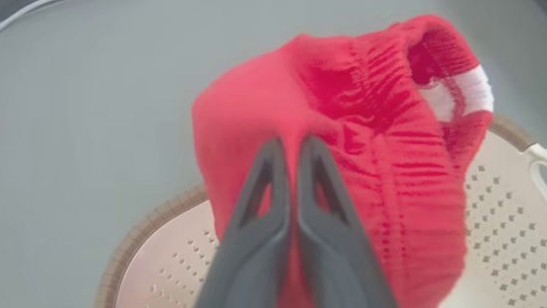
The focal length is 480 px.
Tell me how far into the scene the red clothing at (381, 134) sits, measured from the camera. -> It's about 0.109 metres away.
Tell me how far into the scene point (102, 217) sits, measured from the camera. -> It's about 0.482 metres away.
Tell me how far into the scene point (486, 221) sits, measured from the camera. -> It's about 0.371 metres away.
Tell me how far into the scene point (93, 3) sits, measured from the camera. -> It's about 0.602 metres away.
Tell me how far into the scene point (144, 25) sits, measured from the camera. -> It's about 0.578 metres away.
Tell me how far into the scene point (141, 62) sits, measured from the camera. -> It's about 0.555 metres away.
